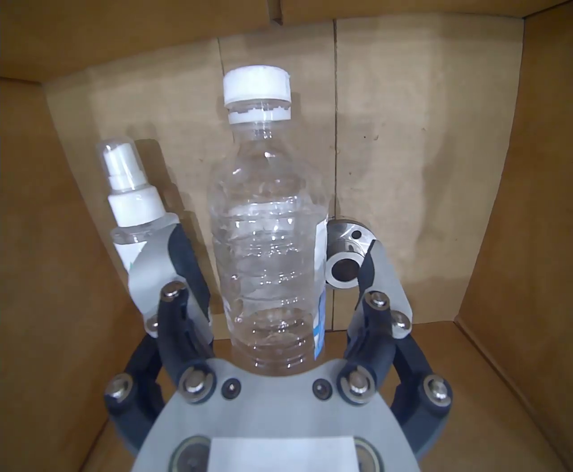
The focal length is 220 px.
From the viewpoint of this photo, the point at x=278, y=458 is 4.6 cm away.
